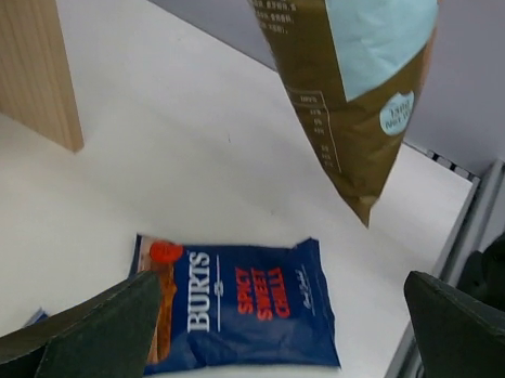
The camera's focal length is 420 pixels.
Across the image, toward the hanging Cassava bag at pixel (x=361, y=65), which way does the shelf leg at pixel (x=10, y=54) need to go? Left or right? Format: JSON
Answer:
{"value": "right"}
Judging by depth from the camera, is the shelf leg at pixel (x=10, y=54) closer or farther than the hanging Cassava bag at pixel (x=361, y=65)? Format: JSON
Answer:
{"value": "farther"}
